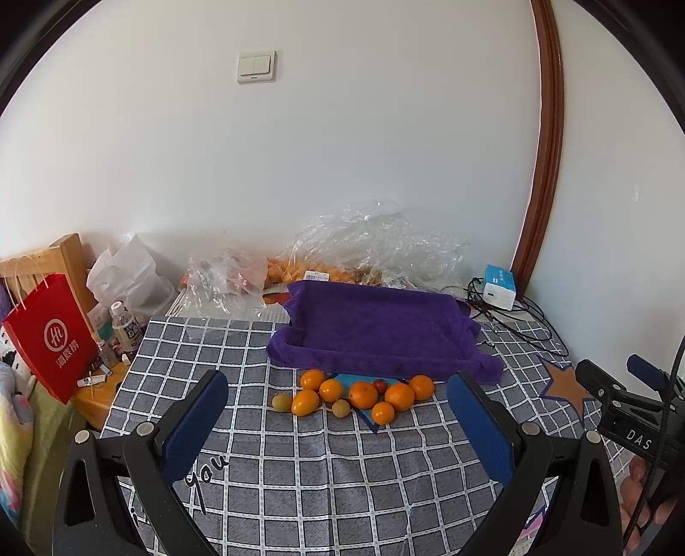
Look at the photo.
[request] Could you estimate how far the bottle at column 125, row 327 is from the camera (metres)? Round it.
[reply] 0.43
[request] which is nearer, the purple cloth-lined tray at column 376, row 329 or the white-blue box at column 498, row 288
[reply] purple cloth-lined tray
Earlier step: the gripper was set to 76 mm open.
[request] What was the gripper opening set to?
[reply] 76 mm
[request] What's the distance to pixel column 530, row 264 from the camera position (metres)? Round it.
[reply] 0.66
[request] What's the distance from my viewpoint to pixel column 465, row 382 (metres)? Round it.
[reply] 0.09
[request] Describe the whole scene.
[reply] A table with a dark grey and white checked cloth stands against a white wall, with a purple cloth-covered tray and a group of mostly orange, round fruits on it. Clear plastic bags, black cables and a small blue and white box sit behind and beside the tray. Gripper jaws with blue pads reach in from the bottom, and a red bag and some bottles are on the left.
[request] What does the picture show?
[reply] A two-jawed gripper faces a checked tablecloth holding several small fruits in front of a purple cloth-covered tray.
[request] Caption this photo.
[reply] Fruits beside a purple tray
